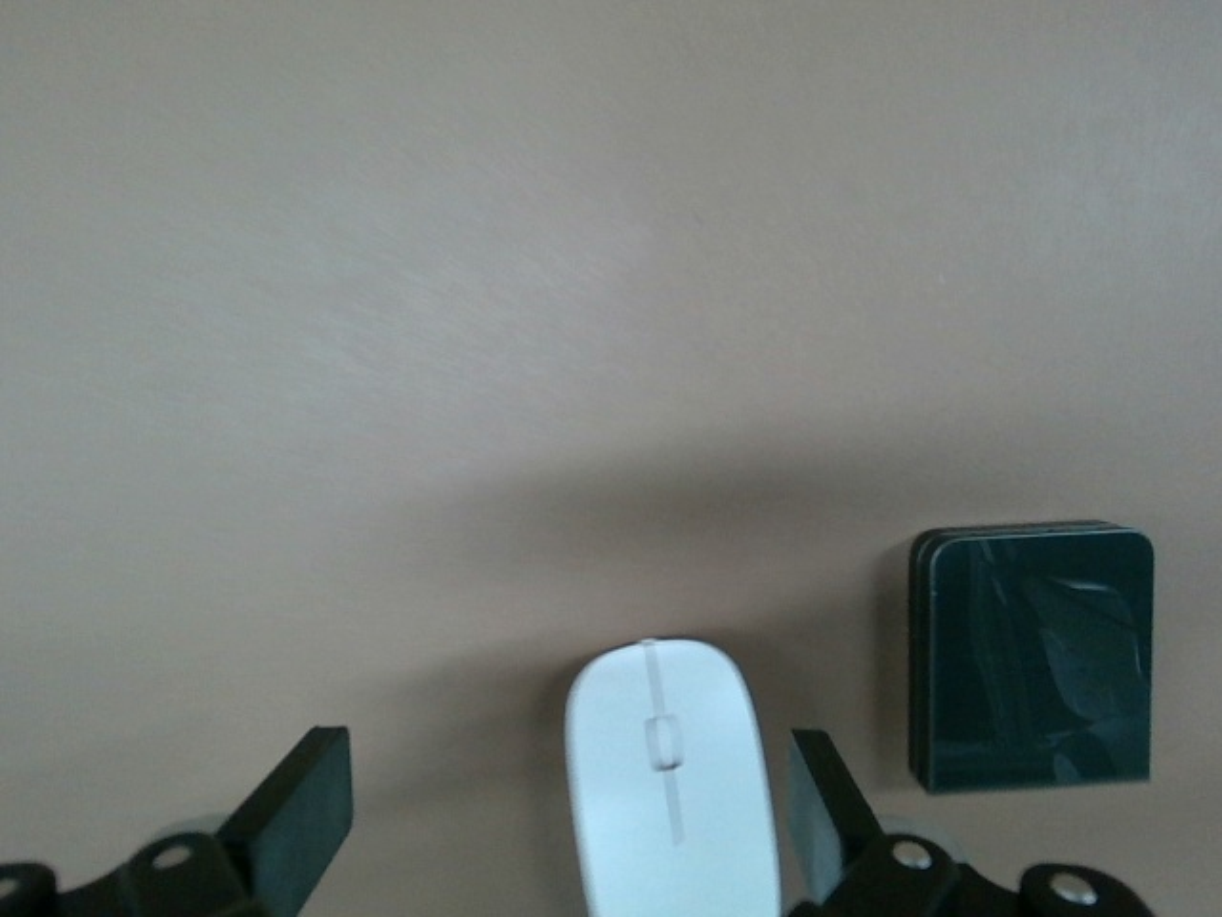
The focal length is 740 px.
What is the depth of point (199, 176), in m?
0.22
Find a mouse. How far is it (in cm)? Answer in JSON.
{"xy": [663, 749], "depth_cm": 22.7}
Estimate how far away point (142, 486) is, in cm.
22.8
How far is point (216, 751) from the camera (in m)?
0.24
